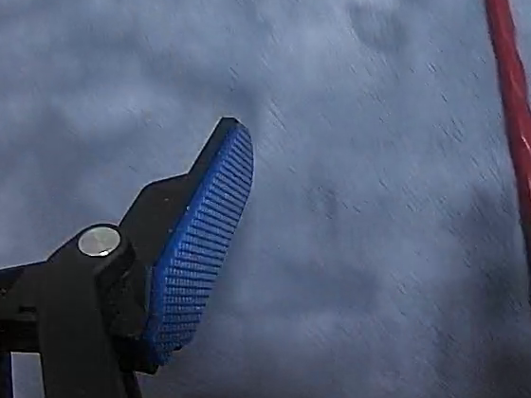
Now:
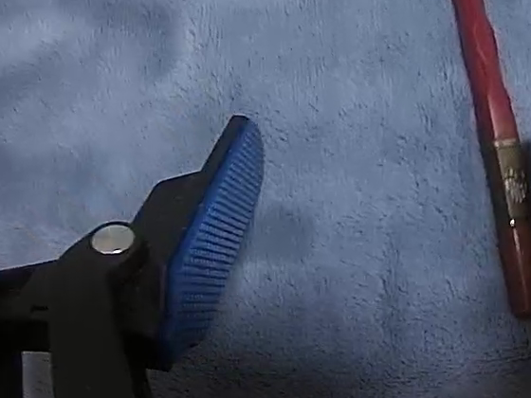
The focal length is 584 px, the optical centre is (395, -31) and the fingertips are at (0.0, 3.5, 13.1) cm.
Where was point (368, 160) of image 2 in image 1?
[427, 230]
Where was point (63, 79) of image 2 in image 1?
[152, 148]
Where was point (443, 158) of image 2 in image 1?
[490, 230]
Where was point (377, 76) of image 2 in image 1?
[437, 158]
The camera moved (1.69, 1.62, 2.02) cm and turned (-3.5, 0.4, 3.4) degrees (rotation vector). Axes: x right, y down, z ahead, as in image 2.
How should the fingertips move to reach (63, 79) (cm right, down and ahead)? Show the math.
In image 1: (152, 148)
Lens distortion: too large to triangulate
Depth by eye ≈ 12.3 cm
Right of the camera ≈ -8.0 cm
Down from the camera ≈ 2.6 cm
From the fingertips = (right, down, depth) − fingertips = (-8.0, 2.6, 12.3) − (0.0, 3.5, 13.1) = (-8.0, -0.9, -0.8) cm
Between the fingers? no
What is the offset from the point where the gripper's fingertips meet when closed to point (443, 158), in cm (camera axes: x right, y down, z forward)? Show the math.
In image 1: (490, 230)
Lens distortion: too large to triangulate
Depth by eye ≈ 12.4 cm
Right of the camera ≈ 1.0 cm
Down from the camera ≈ 4.2 cm
From the fingertips = (right, down, depth) − fingertips = (1.0, 4.2, 12.4) − (0.0, 3.5, 13.1) = (1.0, 0.7, -0.7) cm
Between the fingers? yes
